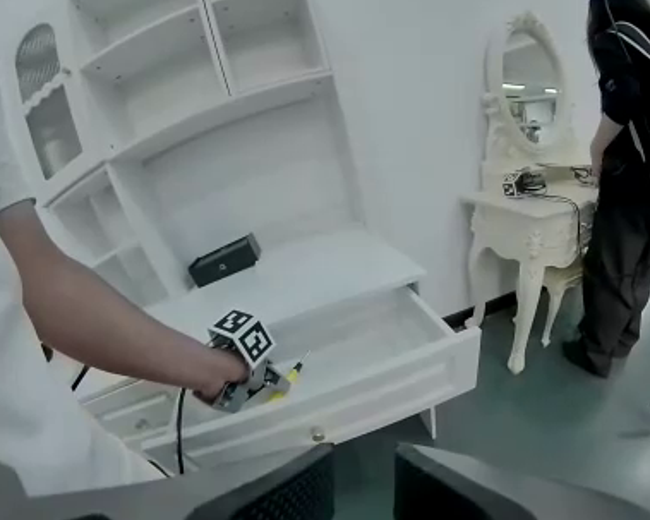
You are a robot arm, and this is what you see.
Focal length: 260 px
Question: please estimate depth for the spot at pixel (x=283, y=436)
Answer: It's about 13.9 in away.

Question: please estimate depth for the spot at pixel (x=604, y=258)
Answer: It's about 24.5 in away.

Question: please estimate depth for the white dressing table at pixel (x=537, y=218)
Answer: It's about 28.0 in away.

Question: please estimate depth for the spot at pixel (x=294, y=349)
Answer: It's about 24.8 in away.

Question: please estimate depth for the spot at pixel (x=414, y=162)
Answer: It's about 40.8 in away.

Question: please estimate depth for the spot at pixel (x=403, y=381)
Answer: It's about 14.1 in away.

